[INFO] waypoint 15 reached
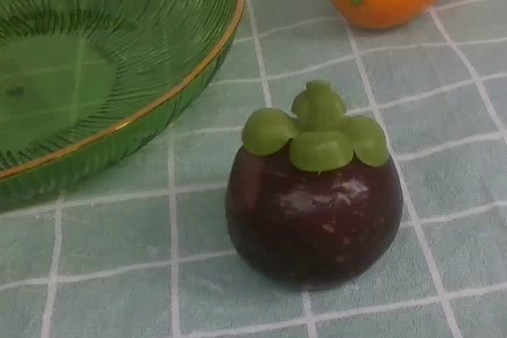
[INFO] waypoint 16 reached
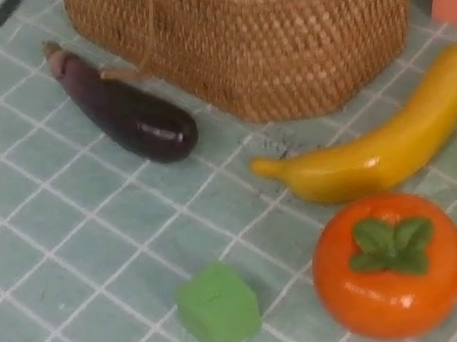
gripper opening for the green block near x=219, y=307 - 4.6 centimeters.
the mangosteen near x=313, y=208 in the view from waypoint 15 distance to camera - 26.1 centimeters.
